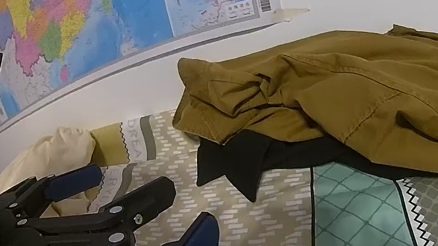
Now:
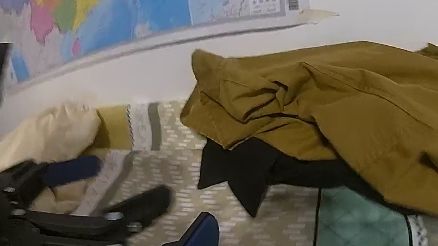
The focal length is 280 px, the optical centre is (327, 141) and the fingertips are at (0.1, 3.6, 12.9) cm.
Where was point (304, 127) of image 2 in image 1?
[290, 113]
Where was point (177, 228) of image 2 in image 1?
[182, 223]
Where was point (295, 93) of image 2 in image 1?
[278, 84]
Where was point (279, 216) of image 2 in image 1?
[277, 196]
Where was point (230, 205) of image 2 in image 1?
[230, 195]
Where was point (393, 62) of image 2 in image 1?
[364, 45]
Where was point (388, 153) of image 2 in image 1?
[367, 119]
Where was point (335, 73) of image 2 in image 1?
[311, 60]
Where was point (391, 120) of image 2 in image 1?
[367, 92]
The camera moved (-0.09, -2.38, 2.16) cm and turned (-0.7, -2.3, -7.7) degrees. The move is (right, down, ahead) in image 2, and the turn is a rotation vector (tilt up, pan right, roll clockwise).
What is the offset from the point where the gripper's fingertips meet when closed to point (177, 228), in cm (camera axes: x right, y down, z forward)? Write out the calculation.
Same point in image 1: (182, 223)
Lens distortion: too large to triangulate
Depth ≈ 23.6 cm
Right of the camera ≈ -14.7 cm
Down from the camera ≈ 8.6 cm
From the fingertips = (right, down, depth) - fingertips = (-14.7, 8.6, 23.6) - (0.1, 3.6, 12.9) = (-14.8, 5.0, 10.7) cm
Would the fingertips close on that exact spot? no
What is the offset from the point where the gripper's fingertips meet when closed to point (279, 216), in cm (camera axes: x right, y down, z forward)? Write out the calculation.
Same point in image 1: (277, 196)
Lens distortion: small
With the camera's turn undone = (277, 196) rotated by (0.7, 2.3, 7.7) degrees = (282, 186)
Disparity in y = 186 - 216 = -30 px
Pixels from centre = 186 - 141 = 45 px
Depth = (focal length * move down - pixels from centre * move ahead) / disparity = (280 * (-2.38) - 45 * 2.16) / (-30) = (-666.4 - 97.2) / (-30) = -763.6 / (-30) = 25.5 cm
Right of the camera ≈ -4.5 cm
Down from the camera ≈ 7.1 cm
From the fingertips = (right, down, depth) - fingertips = (-4.5, 7.1, 25.5) - (0.1, 3.6, 12.9) = (-4.6, 3.5, 12.6) cm
Would the fingertips close on that exact spot? no
